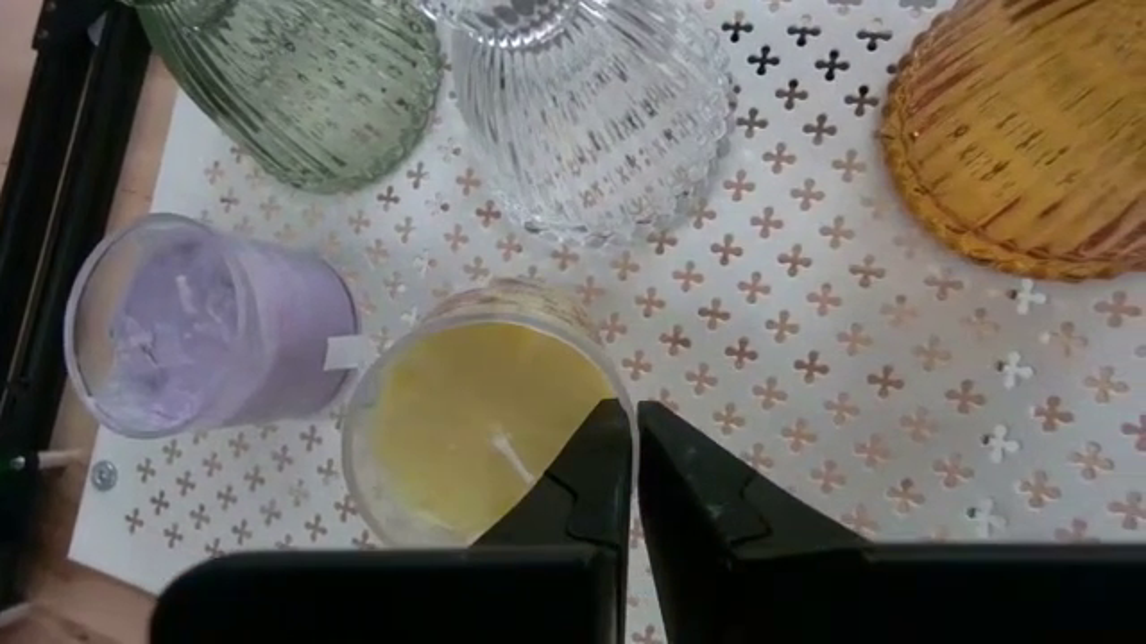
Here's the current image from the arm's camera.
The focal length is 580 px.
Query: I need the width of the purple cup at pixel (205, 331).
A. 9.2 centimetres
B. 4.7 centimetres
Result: B.
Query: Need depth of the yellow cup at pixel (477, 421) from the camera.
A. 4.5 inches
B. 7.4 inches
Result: A.
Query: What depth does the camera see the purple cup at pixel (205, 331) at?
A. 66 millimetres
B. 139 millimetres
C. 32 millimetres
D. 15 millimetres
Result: B.
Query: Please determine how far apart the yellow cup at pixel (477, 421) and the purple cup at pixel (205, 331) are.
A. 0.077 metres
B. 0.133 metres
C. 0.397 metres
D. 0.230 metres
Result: A.
